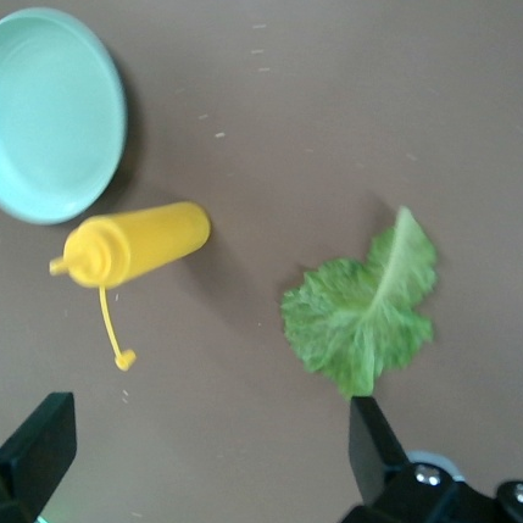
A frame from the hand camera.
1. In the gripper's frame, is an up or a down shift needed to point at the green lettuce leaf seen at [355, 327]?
down
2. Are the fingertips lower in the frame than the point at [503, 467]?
no
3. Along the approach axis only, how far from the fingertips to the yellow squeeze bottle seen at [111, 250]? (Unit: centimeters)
~14.8 centimeters
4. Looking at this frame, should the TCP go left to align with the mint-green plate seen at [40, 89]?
yes
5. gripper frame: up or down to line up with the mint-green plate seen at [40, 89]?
up
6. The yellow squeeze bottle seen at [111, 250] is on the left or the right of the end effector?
left
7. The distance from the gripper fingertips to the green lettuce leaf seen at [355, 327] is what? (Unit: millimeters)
~247 millimeters
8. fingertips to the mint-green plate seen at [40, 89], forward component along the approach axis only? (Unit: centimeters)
~33.0 centimeters
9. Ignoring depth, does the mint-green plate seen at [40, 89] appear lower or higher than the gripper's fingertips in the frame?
higher
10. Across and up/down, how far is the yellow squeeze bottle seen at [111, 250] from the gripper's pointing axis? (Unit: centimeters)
7.6 centimeters left, 3.3 centimeters up
